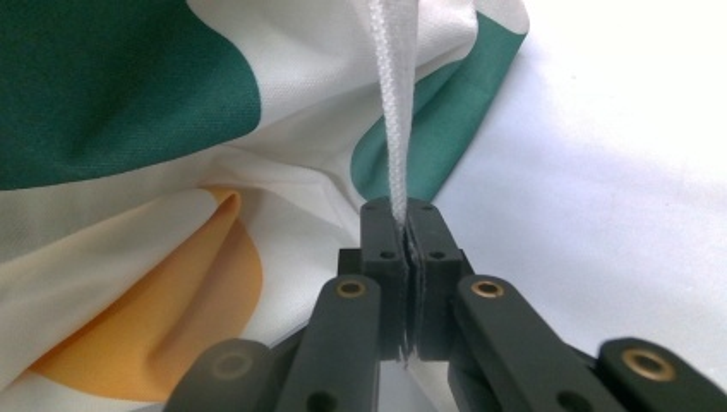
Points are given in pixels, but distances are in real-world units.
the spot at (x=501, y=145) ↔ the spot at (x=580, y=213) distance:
52 mm
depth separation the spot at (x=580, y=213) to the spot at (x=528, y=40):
71 mm
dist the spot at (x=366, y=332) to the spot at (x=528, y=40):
242 mm
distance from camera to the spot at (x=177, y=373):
142 mm
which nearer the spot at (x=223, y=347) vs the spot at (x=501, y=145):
The spot at (x=223, y=347)
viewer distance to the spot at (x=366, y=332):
61 mm
